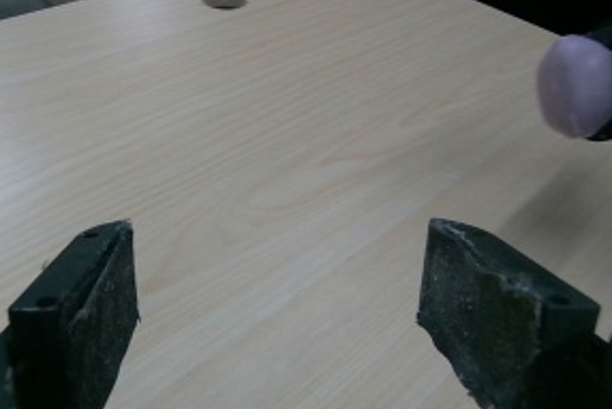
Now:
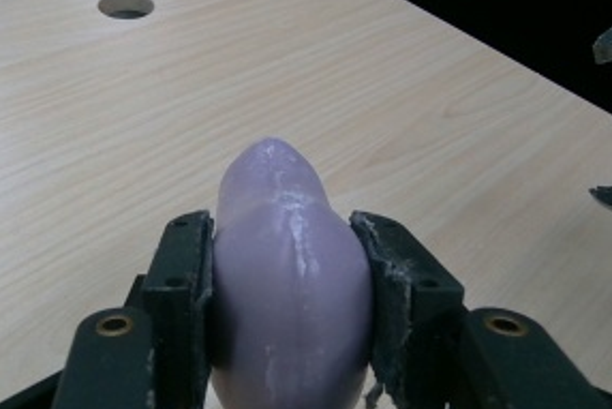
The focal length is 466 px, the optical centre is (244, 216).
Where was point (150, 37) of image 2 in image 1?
[248, 22]
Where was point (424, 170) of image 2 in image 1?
[483, 109]
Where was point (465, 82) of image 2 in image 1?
[508, 49]
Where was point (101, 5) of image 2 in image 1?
[205, 0]
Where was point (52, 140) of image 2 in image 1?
[193, 90]
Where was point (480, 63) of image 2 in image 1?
[519, 36]
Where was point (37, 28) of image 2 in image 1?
[160, 17]
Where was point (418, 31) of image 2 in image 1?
[463, 13]
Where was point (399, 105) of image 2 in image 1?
[456, 66]
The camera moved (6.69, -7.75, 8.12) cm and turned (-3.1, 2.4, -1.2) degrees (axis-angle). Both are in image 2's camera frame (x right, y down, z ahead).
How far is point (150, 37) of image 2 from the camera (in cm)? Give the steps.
Same point in image 1: (248, 22)
Lens distortion: small
Corrected for the turn = (248, 22) rotated by (3.1, -2.4, 1.2) degrees = (233, -8)
Shift in x = 233 − 150 = 83 px
Pixels from centre = 233 − 244 = -11 px
Depth = (focal length × move right − pixels from centre × move ahead) ÷ shift = (466 × 6.69 − (-11) × 8.12) ÷ 83 = (3117.54 − (-89.32)) ÷ 83 = 3206.86 ÷ 83 = 38.6 cm
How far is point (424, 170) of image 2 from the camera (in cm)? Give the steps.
Same point in image 1: (483, 109)
Lens distortion: small
Corrected for the turn = (483, 109) rotated by (3.1, -2.4, 1.2) degrees = (464, 89)
Shift in y = 89 − 170 = -81 px
Pixels from centre = 89 − 216 = -127 px
Depth = (focal length × move down − pixels from centre × move ahead) ÷ shift = (466 × (-7.75) − (-127) × 8.12) ÷ (-81) = (-3611.5 − (-1031.24)) ÷ (-81) = -2580.26 ÷ (-81) = 31.9 cm
